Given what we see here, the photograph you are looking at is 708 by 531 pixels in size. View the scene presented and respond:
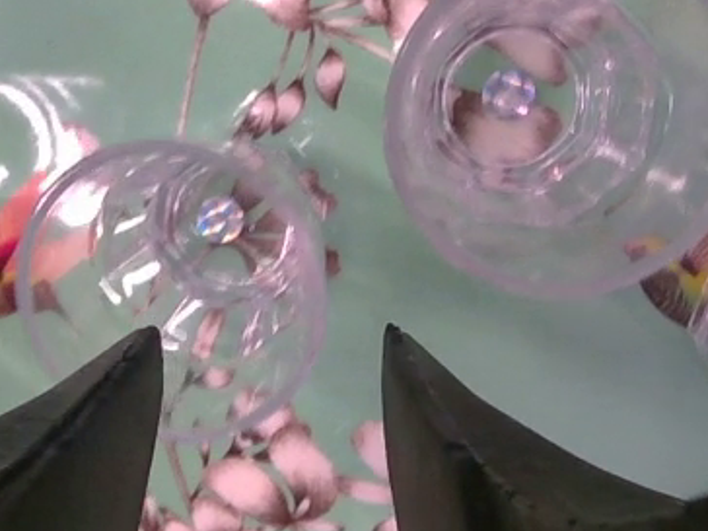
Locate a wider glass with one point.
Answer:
(570,111)

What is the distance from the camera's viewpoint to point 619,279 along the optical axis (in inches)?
8.29

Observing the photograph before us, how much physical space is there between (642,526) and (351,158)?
17.6 centimetres

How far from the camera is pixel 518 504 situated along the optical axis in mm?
68

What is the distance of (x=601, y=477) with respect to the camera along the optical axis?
82mm

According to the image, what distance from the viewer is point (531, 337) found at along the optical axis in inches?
8.84

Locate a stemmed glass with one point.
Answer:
(174,267)

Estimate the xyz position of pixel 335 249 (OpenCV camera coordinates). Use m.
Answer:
(-0.006, -0.005, 0.220)

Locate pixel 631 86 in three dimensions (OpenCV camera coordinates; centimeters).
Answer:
(7.2, -4.7, 20.3)

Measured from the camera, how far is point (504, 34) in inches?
7.89

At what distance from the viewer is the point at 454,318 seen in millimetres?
224

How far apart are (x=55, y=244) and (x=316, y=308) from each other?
81 mm

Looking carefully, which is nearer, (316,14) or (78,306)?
(316,14)

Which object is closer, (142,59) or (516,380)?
(142,59)

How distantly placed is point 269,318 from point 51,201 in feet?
0.240

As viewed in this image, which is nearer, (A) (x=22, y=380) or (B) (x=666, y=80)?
(B) (x=666, y=80)

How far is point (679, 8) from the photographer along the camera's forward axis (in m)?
0.197

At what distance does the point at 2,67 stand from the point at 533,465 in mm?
192

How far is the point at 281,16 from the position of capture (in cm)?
20.3
